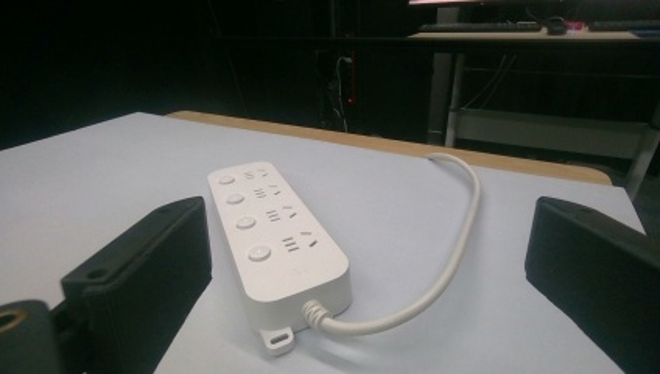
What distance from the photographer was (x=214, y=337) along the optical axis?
211 mm

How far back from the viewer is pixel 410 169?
1.363ft

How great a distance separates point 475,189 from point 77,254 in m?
0.369

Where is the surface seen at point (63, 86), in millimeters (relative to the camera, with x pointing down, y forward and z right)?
(-239, 800, -635)

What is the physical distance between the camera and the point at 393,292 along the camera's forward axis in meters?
0.242

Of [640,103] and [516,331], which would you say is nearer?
[516,331]

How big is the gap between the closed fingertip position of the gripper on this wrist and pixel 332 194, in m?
0.257

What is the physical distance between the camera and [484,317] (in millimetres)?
220

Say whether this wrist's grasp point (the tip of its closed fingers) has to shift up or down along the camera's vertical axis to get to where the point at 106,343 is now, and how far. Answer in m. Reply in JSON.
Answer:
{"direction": "down", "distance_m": 0.020}

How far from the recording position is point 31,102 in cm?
73.6

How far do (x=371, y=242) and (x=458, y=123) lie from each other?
1675 millimetres

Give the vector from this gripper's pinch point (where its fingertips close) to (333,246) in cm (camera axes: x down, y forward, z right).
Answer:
(3.6, 12.6, -0.6)

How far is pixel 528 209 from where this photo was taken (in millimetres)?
331

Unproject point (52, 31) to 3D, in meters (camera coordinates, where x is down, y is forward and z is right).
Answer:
(-0.352, 0.764, -0.630)

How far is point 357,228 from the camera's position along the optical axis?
1.023 ft

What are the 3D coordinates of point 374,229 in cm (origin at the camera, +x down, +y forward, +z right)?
(3.9, 30.9, 4.1)

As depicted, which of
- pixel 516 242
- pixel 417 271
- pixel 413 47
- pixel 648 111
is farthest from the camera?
pixel 648 111

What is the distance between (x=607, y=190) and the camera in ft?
1.177

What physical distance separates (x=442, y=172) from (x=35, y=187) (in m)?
0.487

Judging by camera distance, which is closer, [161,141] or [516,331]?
[516,331]

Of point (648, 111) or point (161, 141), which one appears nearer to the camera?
point (161, 141)

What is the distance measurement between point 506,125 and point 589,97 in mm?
395

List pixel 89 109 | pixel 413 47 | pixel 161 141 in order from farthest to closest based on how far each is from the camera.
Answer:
1. pixel 413 47
2. pixel 89 109
3. pixel 161 141

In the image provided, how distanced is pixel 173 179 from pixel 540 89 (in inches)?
74.46

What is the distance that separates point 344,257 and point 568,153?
1828mm

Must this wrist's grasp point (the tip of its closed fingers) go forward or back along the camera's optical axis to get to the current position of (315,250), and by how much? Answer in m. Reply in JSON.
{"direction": "forward", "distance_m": 0.123}

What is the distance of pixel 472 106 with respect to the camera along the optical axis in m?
1.902
